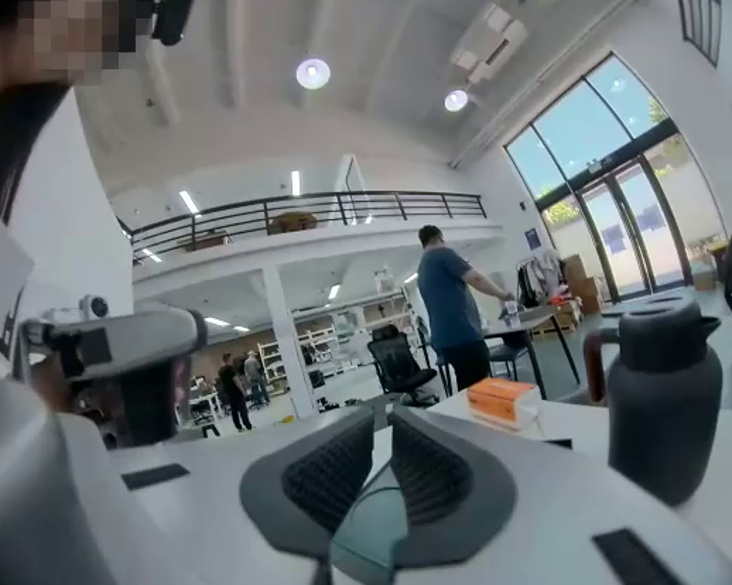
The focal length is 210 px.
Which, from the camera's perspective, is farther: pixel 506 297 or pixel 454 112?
pixel 454 112

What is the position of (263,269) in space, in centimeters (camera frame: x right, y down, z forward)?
(-157.2, -36.5, 313.1)

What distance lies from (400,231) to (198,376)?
7.315 meters

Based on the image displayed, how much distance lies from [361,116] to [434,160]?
2162 millimetres

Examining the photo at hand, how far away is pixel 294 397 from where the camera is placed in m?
2.799

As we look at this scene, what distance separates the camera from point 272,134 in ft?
12.805

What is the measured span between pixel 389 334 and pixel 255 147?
182.93 inches

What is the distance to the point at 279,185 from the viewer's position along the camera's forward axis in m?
5.082

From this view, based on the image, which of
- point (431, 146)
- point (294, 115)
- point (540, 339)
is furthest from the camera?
point (431, 146)

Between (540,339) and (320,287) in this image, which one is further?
(320,287)

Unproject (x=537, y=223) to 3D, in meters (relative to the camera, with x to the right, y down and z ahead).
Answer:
(3.808, -1.599, 3.838)

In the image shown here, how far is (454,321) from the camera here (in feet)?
4.716

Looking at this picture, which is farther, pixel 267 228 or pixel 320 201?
pixel 320 201

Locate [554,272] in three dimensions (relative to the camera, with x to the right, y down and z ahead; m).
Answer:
(3.852, -0.473, 3.446)

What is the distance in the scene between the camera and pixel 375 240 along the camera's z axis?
380.8cm

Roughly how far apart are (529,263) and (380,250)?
3.348 meters

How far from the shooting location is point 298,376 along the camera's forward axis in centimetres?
289.6

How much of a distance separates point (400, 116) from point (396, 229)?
131.67 inches

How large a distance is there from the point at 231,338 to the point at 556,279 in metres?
8.893

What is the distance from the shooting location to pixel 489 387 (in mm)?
420

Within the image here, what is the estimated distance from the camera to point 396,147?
184.16 inches

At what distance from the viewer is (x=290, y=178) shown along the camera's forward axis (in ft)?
16.229

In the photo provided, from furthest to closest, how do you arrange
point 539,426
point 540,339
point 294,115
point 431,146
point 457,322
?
point 431,146 > point 294,115 > point 540,339 > point 457,322 > point 539,426
